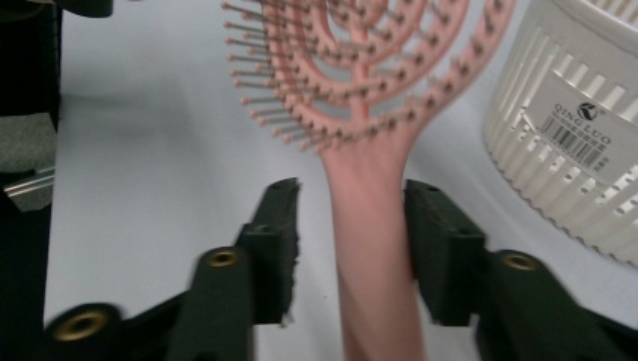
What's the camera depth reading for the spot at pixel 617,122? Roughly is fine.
13 centimeters
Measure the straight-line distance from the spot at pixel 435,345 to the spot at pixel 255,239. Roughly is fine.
12 centimeters
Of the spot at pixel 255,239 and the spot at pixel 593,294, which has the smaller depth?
The spot at pixel 255,239
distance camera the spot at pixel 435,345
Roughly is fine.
15 centimeters
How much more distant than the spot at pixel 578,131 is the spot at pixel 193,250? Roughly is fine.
4 centimeters
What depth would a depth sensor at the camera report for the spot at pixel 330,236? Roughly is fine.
18 centimeters
